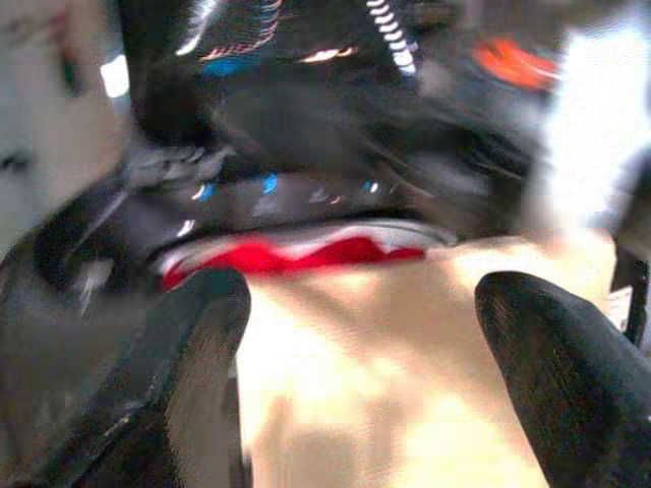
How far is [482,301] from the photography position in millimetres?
100

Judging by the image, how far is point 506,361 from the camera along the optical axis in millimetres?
90

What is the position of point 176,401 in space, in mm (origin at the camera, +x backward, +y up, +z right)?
(-63, -23, -24)

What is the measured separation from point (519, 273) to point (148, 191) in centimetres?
54.4

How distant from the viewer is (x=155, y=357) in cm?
6.4

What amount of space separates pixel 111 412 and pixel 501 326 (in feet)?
0.250

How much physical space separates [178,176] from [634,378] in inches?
22.09

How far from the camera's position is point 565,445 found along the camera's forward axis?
0.221ft

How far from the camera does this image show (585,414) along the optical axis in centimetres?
6.3

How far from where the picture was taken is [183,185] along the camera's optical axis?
1.822 feet

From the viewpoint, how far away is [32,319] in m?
0.242

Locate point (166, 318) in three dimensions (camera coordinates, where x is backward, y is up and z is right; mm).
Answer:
(-72, -13, -29)

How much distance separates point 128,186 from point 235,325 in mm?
515

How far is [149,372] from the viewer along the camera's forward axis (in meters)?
0.062

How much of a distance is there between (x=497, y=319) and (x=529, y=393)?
0.70 inches

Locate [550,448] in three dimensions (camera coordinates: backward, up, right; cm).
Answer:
(-7.2, -3.5, 3.8)

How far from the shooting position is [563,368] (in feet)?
0.223
